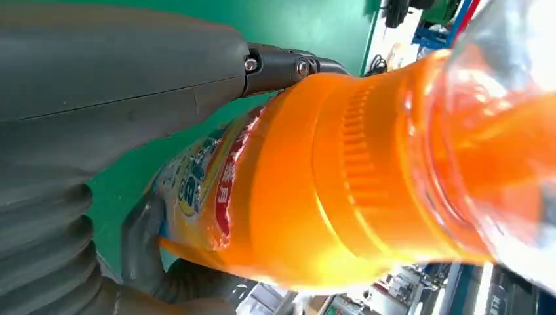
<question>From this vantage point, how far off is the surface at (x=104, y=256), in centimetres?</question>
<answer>The surface at (x=104, y=256) appears at a camera distance of 31.1 cm.</answer>
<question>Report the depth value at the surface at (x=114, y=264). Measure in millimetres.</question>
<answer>In this image, the depth of the surface at (x=114, y=264) is roughly 327 mm.</answer>
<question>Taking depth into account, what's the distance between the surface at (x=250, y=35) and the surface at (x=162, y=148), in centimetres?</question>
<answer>Measured in 3D, the distance from the surface at (x=250, y=35) to the surface at (x=162, y=148) is 17.8 cm.</answer>
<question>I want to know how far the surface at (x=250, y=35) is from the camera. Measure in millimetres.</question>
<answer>In this image, the depth of the surface at (x=250, y=35) is roughly 354 mm.</answer>
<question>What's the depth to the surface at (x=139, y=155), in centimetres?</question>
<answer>In camera coordinates, the surface at (x=139, y=155) has a depth of 29.4 cm.</answer>
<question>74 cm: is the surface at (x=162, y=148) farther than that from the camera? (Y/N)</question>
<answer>N.</answer>
